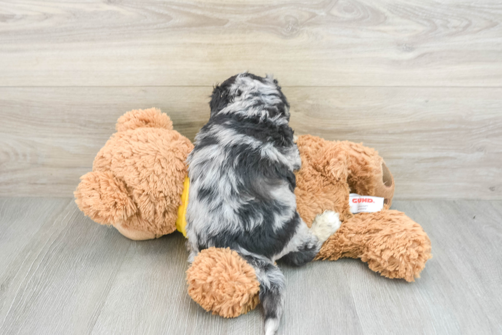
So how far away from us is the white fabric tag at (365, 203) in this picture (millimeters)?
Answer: 582
